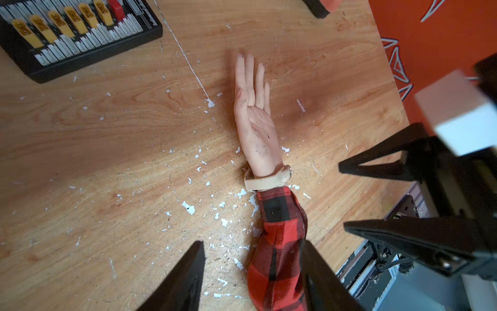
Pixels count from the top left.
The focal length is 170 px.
For a student exercise: find the displacement, in the gripper frame, from the fingertips to the plaid sleeve. [centimetres] Roughly is fine. Just the number. Count left and up and forward as positive.
(-3, -14, 7)
Work out how far the small cream-beige wristwatch is from the camera's viewpoint. [centimetres] Roughly is fine. Just the number.
24
gripper to the small cream-beige wristwatch: go left or go right?
right
